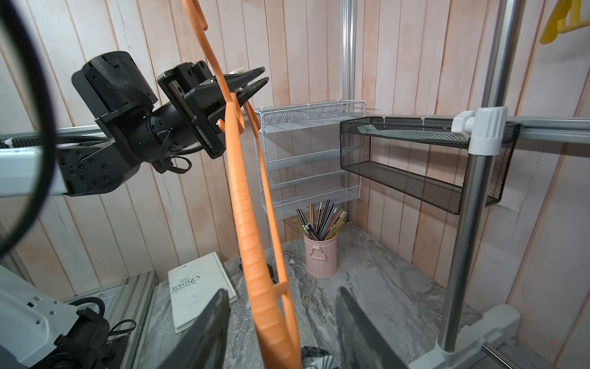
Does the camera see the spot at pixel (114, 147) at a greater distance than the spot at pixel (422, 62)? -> no
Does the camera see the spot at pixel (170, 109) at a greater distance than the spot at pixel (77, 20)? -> no
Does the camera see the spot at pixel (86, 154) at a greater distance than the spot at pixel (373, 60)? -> no
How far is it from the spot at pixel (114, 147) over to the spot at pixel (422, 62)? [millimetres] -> 663
